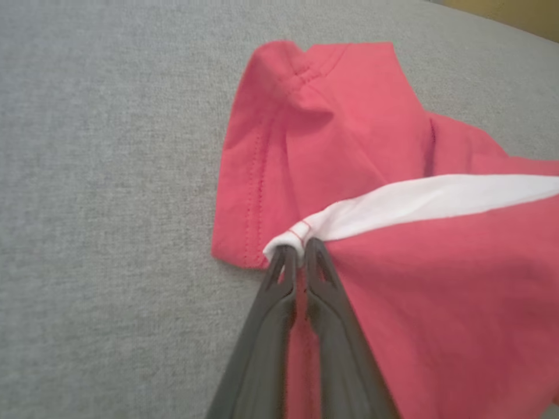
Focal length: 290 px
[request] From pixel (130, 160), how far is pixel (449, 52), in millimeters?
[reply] Roughly 259 mm.
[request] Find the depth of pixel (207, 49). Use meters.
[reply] Roughly 0.17 m.
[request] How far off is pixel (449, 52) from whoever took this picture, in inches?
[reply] Roughly 9 in.
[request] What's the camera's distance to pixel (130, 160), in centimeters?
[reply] Roughly 12 cm.
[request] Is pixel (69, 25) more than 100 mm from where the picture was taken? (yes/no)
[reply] Yes.
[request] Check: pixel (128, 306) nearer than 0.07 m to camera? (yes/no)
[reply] No.
